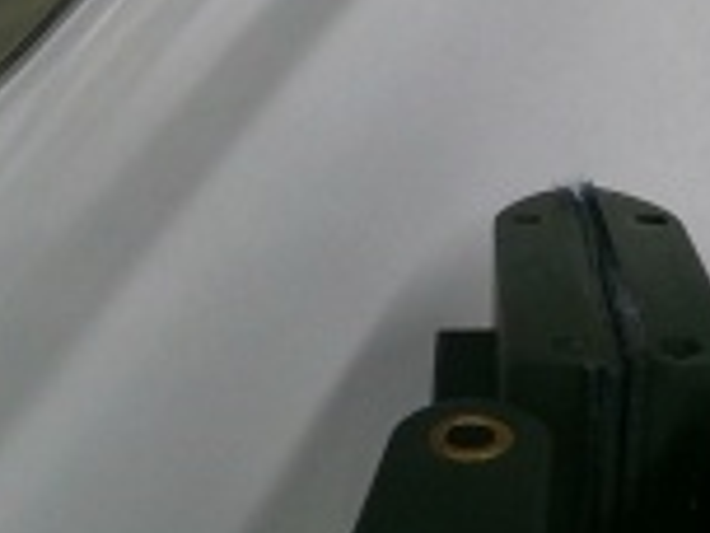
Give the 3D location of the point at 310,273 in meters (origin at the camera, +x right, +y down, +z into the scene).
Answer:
(-0.005, 0.001, 0.125)

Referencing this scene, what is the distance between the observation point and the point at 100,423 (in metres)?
0.120

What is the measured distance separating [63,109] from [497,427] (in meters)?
0.087

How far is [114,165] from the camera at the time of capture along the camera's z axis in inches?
5.24

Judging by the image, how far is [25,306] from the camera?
0.126 meters

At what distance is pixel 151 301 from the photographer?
0.125 metres

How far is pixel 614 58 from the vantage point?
13.3 centimetres

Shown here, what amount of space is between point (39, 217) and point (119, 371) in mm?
23

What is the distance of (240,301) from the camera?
0.407ft

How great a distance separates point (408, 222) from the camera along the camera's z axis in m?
0.126

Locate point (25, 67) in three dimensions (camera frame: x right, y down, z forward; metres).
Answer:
(-0.043, -0.027, 0.140)

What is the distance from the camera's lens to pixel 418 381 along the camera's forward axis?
0.118 m

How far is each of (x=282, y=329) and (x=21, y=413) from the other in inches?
1.19

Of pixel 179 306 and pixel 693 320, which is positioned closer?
pixel 693 320

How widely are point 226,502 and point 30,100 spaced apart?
2.36 inches

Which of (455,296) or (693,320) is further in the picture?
(455,296)

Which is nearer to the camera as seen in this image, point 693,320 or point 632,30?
point 693,320

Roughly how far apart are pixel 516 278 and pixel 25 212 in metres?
0.071

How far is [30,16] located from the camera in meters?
0.136

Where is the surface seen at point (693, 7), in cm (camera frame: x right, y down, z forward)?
(4.8, -3.6, 13.6)
